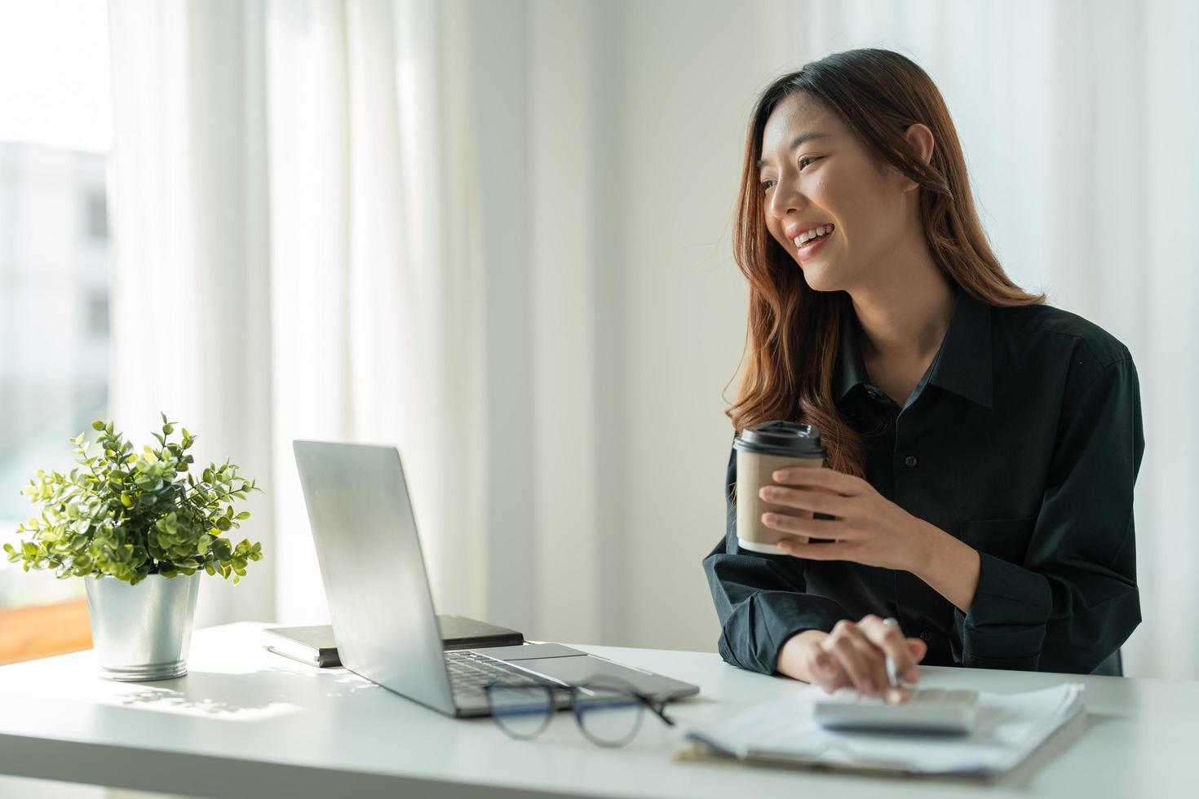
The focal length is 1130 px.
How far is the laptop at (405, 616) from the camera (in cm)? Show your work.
Edges: (330, 443), (660, 701)
Real size ≈ 39.2 cm
Apparent size = sqrt((660 - 330)^2 + (701 - 443)^2) = 419 px
Distance from the camera = focal length * real size / apparent size = 1130 * 39.2 / 419 = 105.7 cm
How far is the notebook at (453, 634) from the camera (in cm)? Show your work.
Edges: (268, 650), (516, 631)
Real size ≈ 28.7 cm
Apparent size = sqrt((516 - 268)^2 + (650 - 631)^2) = 249 px
Distance from the camera = focal length * real size / apparent size = 1130 * 28.7 / 249 = 130.2 cm
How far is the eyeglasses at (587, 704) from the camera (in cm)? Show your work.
Edges: (489, 714), (666, 714)
Real size ≈ 14.9 cm
Apparent size = 666 - 489 = 177 px
Distance from the camera = focal length * real size / apparent size = 1130 * 14.9 / 177 = 95.1 cm
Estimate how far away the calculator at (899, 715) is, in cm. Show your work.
Edges: (813, 712), (976, 712)
Real size ≈ 12.2 cm
Apparent size = 976 - 813 = 163 px
Distance from the camera = focal length * real size / apparent size = 1130 * 12.2 / 163 = 84.6 cm
